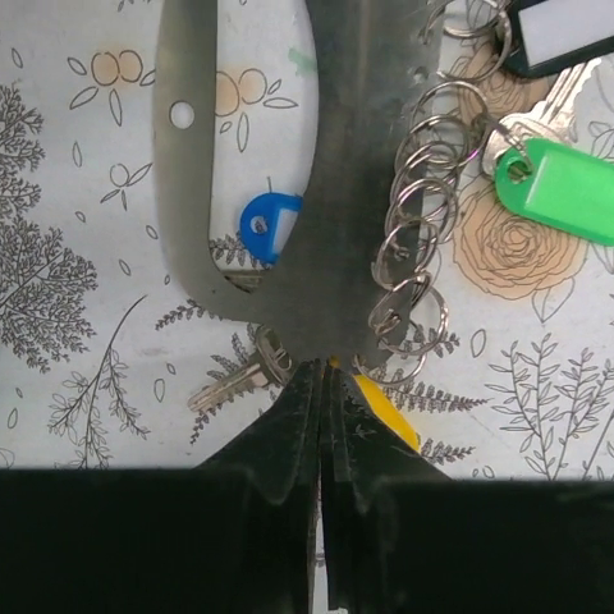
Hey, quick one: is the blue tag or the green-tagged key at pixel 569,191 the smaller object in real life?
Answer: The blue tag.
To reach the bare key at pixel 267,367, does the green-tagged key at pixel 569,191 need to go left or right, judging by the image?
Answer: Left.
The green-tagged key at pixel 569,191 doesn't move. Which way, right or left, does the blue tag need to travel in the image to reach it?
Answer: Right.
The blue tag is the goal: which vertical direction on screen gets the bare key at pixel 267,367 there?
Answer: Up.
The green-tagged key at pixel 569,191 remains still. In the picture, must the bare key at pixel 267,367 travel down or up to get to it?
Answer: Up.
